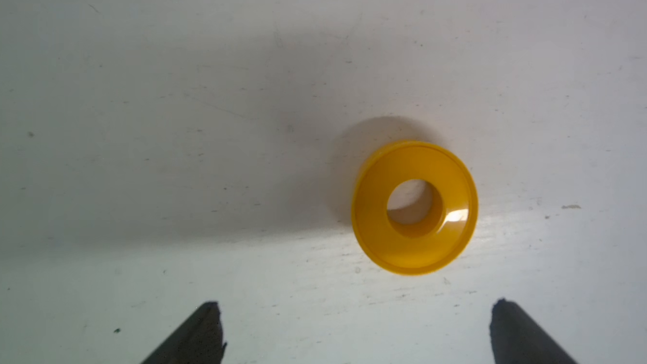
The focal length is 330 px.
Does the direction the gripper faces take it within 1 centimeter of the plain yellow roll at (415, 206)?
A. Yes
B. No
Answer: B.
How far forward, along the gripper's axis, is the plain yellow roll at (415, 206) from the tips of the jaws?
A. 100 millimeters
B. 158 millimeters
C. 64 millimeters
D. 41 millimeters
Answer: C.
